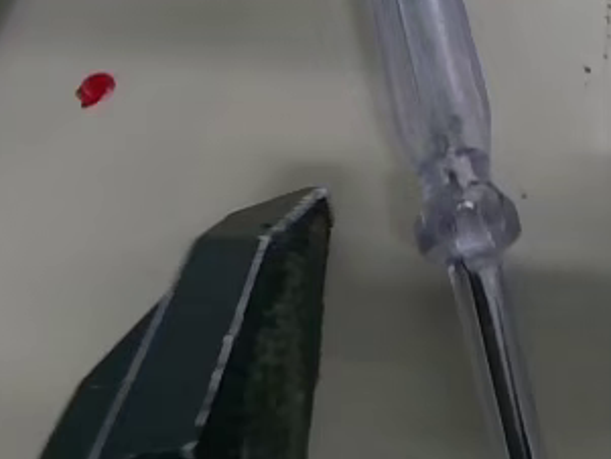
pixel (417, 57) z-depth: 10.3 cm
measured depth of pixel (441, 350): 9.7 cm
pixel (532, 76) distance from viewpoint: 10.8 cm
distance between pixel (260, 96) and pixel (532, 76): 3.9 cm
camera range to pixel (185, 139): 11.5 cm
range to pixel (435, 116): 9.9 cm
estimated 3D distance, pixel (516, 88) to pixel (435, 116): 1.7 cm
